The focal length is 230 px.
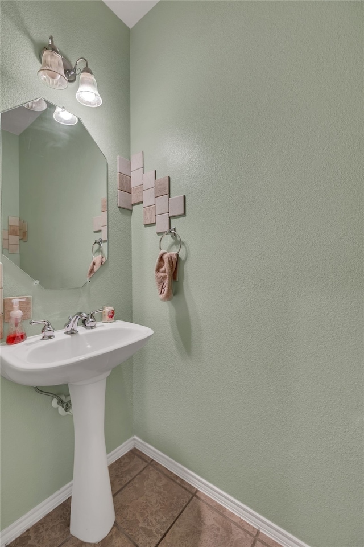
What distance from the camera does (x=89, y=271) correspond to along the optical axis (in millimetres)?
1295

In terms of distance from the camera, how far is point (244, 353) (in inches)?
42.1

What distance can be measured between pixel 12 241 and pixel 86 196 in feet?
1.49

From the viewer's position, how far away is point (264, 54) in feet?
3.26

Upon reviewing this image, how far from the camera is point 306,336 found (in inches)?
35.9

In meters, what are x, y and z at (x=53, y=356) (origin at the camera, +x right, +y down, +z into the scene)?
(-0.56, 0.36, 1.01)

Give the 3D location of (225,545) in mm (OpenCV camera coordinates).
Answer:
(182, 1136, 971)

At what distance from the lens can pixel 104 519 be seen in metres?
1.00

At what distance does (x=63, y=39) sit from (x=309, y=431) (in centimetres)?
213

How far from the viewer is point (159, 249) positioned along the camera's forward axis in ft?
4.45

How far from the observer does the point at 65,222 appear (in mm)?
1218

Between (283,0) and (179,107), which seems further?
(179,107)

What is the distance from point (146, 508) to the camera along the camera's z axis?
1.12m

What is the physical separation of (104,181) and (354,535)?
6.24ft

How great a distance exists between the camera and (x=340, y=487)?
0.85 meters

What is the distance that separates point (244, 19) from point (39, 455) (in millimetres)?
2221

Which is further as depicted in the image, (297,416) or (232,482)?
(232,482)

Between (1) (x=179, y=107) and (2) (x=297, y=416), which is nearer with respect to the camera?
(2) (x=297, y=416)

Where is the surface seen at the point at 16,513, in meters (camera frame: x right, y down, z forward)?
(-0.72, 1.05, 1.02)

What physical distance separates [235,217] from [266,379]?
734 mm

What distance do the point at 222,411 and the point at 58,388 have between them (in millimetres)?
823
